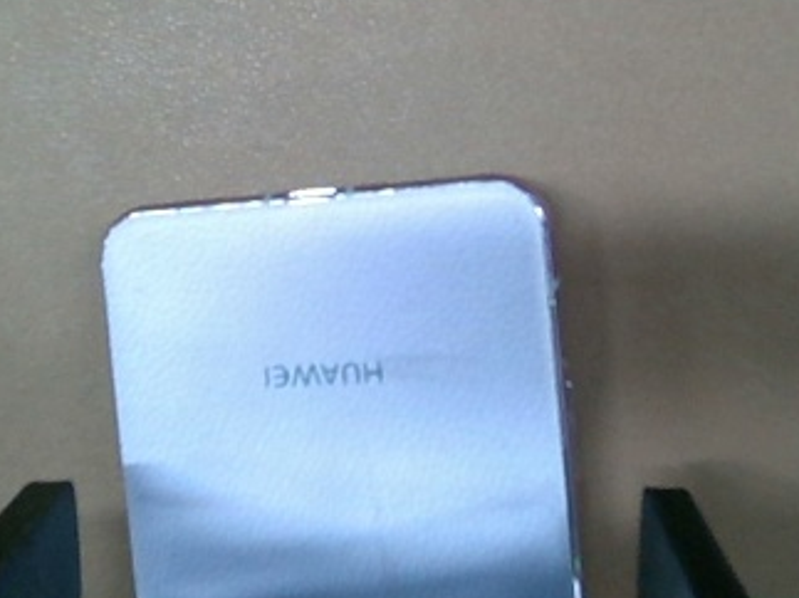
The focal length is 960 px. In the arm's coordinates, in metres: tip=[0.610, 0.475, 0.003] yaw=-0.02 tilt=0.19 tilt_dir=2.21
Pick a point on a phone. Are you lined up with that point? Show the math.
Phone: pixel (345, 433)
Spot straight below the gripper: (368, 512)
Error right in the image ≈ -0.002 m
Error up in the image ≈ 0.016 m
Image right, in the arm's axes = (cos(yaw), sin(yaw)) = (cos(-0.02), sin(-0.02)) = (1.000, -0.020)
Image up, in the arm's axes = (-sin(yaw), cos(yaw)) = (0.020, 1.000)
Move = error right × image right + error up × image up = -0.002 × (1.000, -0.020) + 0.016 × (0.020, 1.000) = (-0.002, 0.016) m
Goal = tip + move = (0.610, 0.475) + (-0.002, 0.016) = (0.608, 0.491) m
Distance to move = √((-0.002)² + 0.016²) = 0.016 m
Lined up (within 0.02 m)? 0.016 < 0.02, so yes
